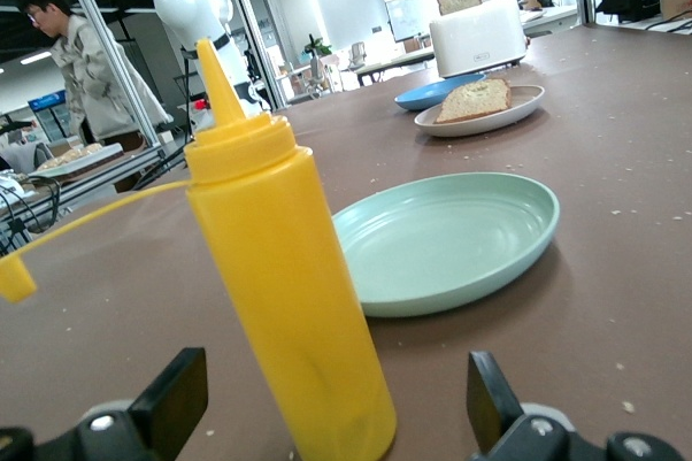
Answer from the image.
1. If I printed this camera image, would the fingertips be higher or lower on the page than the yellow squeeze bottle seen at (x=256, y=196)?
Lower.
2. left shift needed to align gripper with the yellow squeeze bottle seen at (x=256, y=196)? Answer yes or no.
Yes.
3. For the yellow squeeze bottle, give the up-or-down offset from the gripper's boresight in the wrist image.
Up: 2.5 inches.
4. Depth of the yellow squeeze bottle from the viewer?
5.6 inches.
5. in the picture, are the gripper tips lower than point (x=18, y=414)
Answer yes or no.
No.
